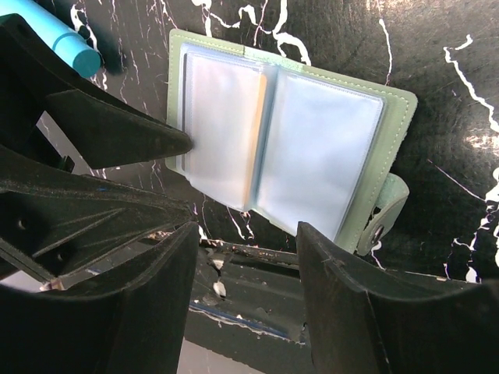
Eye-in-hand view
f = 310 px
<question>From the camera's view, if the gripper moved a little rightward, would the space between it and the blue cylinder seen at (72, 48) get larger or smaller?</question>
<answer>Larger</answer>
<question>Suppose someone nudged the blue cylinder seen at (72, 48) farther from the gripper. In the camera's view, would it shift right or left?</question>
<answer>Left</answer>
